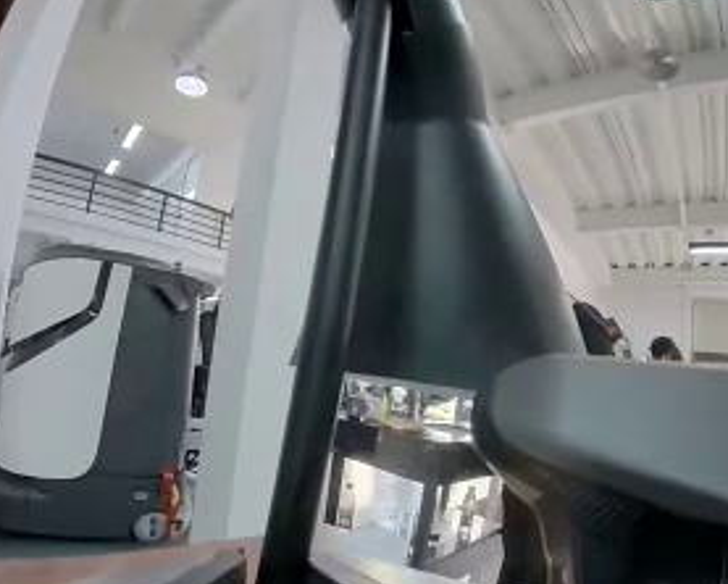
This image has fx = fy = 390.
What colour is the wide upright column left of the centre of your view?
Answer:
White
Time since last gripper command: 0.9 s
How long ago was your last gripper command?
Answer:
My last gripper command was 0.9 s ago.
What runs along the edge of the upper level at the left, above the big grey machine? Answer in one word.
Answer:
Railing
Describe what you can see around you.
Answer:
I'm in a bright indoor space with white walls, a ribbed pale ceiling and an upper level on the left. A large dark shape and a curved black bar fill the middle of the view, with a big grey machine beyond the white column on the left. On the right there is a rounded grey surface close by, and the top of someone's dark-haired head shows in the background.
how much behind the spot at (151, 459) is the spot at (337, 43)
Give it in cm. Number only.
Answer:
22.3
What is the distance between the camera and the spot at (274, 127)? Give it in cm. Number only.
Answer:
121.2
